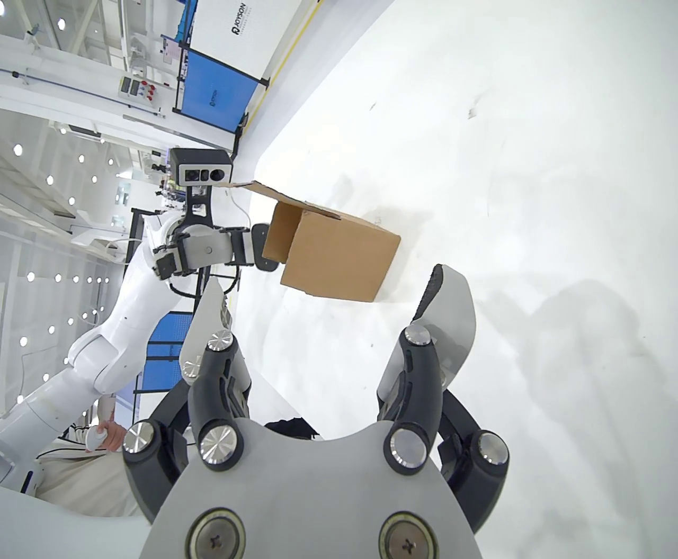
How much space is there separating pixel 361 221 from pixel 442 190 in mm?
87

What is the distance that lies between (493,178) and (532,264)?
74mm

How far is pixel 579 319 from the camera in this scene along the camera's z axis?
0.13 metres

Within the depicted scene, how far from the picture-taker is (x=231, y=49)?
2724 millimetres

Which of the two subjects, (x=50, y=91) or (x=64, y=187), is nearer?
(x=50, y=91)

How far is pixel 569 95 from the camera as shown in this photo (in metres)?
0.14

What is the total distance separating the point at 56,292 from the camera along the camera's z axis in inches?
178.58

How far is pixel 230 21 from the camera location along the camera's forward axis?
2.44 metres

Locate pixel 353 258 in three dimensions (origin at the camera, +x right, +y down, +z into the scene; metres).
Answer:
(0.033, -0.020, 0.252)

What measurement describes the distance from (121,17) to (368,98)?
4.78m

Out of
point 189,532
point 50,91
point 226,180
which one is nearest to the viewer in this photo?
point 189,532

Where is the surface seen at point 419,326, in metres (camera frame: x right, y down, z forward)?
(0.036, 0.017, 0.089)

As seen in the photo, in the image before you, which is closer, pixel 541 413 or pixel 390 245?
pixel 541 413

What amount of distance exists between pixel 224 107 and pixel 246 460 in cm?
449.7

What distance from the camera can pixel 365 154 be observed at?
13.22 inches

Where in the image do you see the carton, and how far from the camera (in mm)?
(339, 259), 248 mm

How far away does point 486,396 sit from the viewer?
0.17 meters

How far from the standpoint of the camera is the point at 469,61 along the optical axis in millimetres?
207
